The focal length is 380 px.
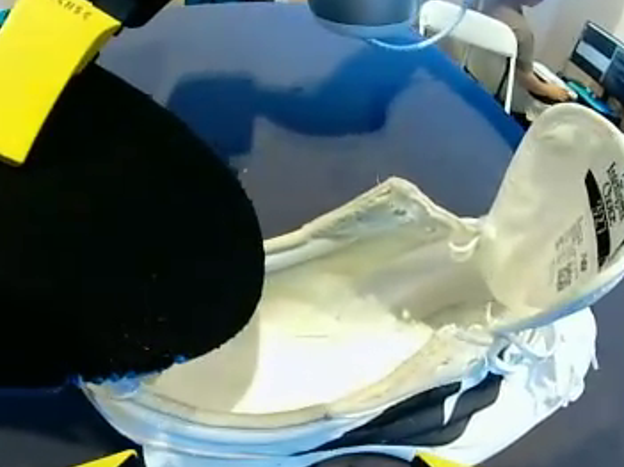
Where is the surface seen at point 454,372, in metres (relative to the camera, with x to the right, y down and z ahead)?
(0.045, 0.041, 0.104)

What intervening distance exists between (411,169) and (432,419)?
0.261m

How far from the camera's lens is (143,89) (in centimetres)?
41.1

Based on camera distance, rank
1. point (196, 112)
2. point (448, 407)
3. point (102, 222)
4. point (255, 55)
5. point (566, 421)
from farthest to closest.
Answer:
point (255, 55)
point (196, 112)
point (566, 421)
point (448, 407)
point (102, 222)

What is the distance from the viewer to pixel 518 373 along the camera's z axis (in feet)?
0.479

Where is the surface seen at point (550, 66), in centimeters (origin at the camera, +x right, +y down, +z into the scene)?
(159.3, -122.0, 198.7)

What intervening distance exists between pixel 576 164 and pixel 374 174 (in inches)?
9.20

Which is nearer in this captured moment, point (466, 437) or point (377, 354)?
point (466, 437)

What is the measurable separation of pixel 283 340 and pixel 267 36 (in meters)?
0.561

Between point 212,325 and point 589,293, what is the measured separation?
9.5cm

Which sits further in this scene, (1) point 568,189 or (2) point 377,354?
(2) point 377,354

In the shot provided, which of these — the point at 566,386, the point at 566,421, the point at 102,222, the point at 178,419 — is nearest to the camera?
the point at 102,222

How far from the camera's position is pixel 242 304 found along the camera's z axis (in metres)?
0.091

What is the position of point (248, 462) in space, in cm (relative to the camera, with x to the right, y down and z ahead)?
(-2.7, 9.9, 14.0)

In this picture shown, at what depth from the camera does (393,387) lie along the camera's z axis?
10.0cm

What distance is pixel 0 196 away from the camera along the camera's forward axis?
5.2 centimetres

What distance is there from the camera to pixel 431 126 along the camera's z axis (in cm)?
42.1

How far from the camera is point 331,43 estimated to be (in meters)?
0.586

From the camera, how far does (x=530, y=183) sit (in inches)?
4.76

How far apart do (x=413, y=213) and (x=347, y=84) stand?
38.5 cm

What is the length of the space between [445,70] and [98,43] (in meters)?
0.643

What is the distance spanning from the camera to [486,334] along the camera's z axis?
104 millimetres
